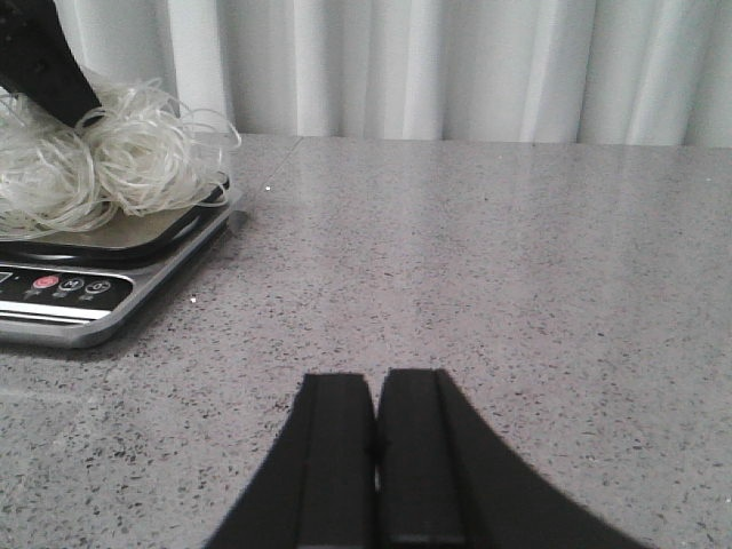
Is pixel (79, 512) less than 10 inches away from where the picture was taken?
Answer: yep
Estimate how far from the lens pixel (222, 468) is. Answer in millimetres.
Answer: roughly 212 millimetres
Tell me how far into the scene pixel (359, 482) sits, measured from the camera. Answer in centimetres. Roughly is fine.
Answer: roughly 8 centimetres
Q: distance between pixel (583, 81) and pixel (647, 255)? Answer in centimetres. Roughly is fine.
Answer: roughly 34 centimetres
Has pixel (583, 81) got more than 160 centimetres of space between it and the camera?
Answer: nope
